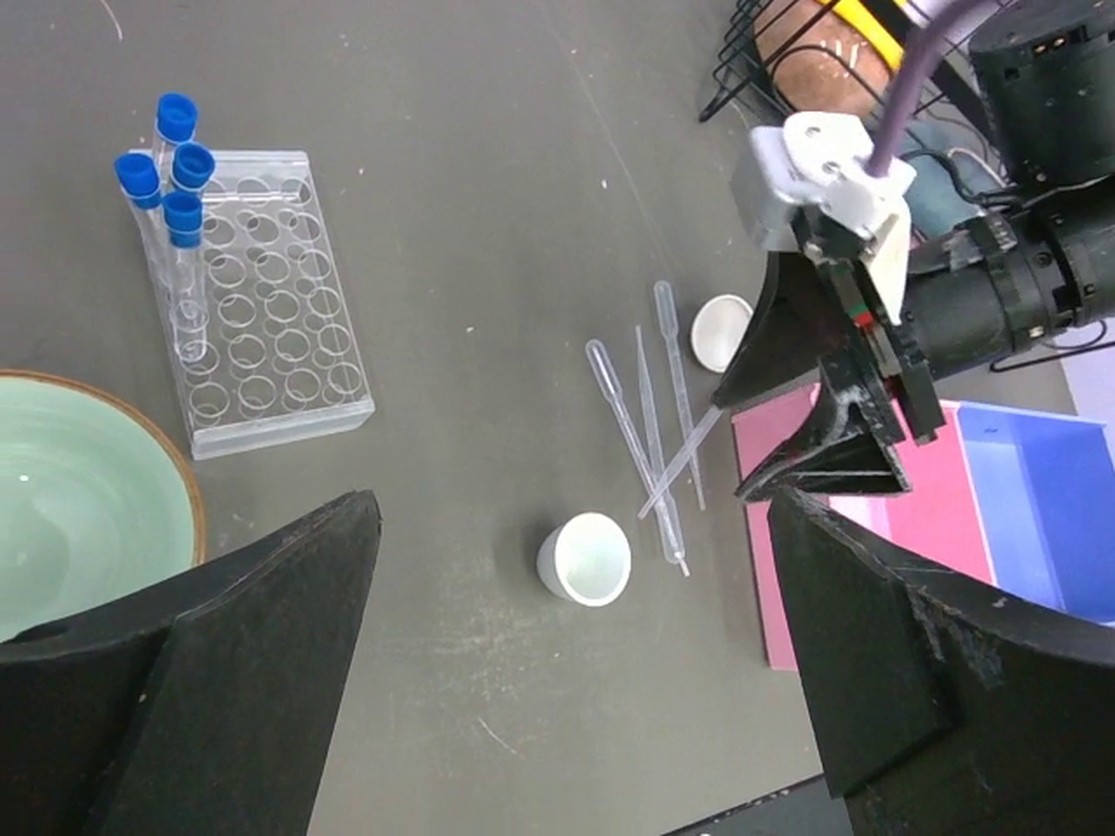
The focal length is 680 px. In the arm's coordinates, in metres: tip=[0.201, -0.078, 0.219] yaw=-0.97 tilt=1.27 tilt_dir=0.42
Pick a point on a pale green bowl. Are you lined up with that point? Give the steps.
Pale green bowl: at (101, 518)
Going straight down, the gripper lands at: (357, 590)
Gap right in the picture ≈ -0.105 m
Gap up in the picture ≈ 0.019 m
Picture right, in the arm's axes = (cos(yaw), sin(yaw)) = (cos(-0.97), sin(-0.97)) = (0.565, -0.825)
Picture up, in the arm's axes = (-sin(yaw), cos(yaw)) = (0.825, 0.565)
Move = gap right × picture right + gap up × picture up = -0.105 × (0.565, -0.825) + 0.019 × (0.825, 0.565) = (-0.044, 0.097) m
New position = tip + move = (0.201, -0.078) + (-0.044, 0.097) = (0.157, 0.019) m
Distance to move = √((-0.044)² + 0.097²) = 0.107 m
Lined up (within 0.02 m)? 0.107 ≥ 0.02, so no
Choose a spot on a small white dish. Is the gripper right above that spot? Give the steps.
Small white dish: at (722, 323)
Going straight down, the gripper lands at: (357, 590)
Gap right in the picture ≈ 0.225 m
Gap up in the picture ≈ 0.192 m
Picture right, in the arm's axes = (cos(yaw), sin(yaw)) = (cos(-0.97), sin(-0.97)) = (0.565, -0.825)
Picture up, in the arm's axes = (-sin(yaw), cos(yaw)) = (0.825, 0.565)
Move = gap right × picture right + gap up × picture up = 0.225 × (0.565, -0.825) + 0.192 × (0.825, 0.565) = (0.286, -0.077) m
New position = tip + move = (0.201, -0.078) + (0.286, -0.077) = (0.487, -0.155) m
Distance to move = √(0.286² + (-0.077)²) = 0.296 m
Lined up (within 0.02 m)? 0.296 ≥ 0.02, so no
